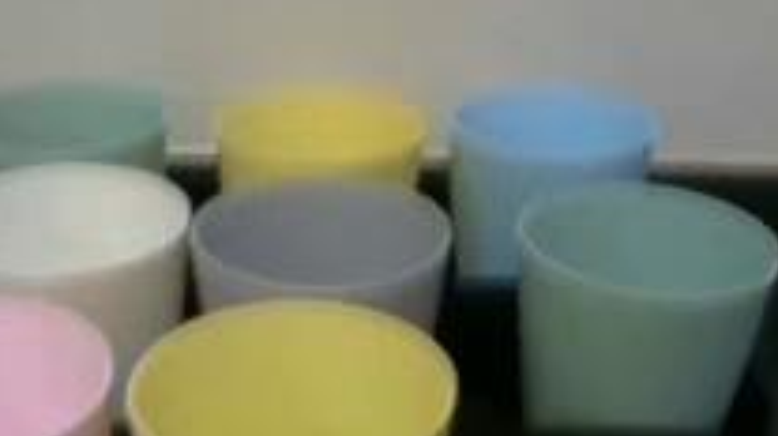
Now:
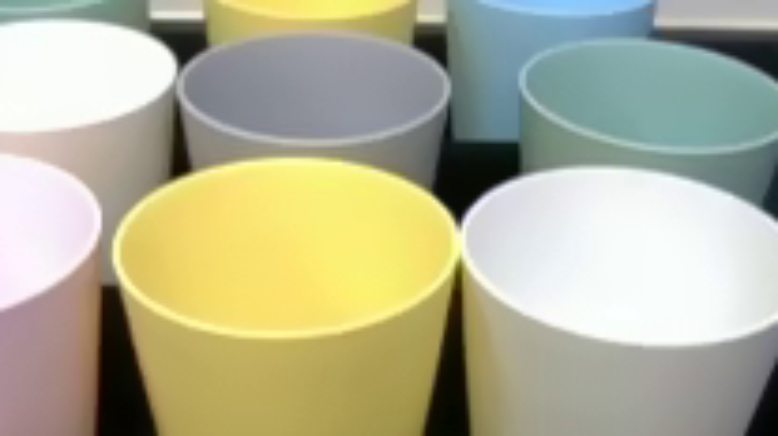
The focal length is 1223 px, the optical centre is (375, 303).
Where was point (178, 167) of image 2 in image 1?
[189, 309]
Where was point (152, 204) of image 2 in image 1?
[164, 349]
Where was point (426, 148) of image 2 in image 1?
[428, 291]
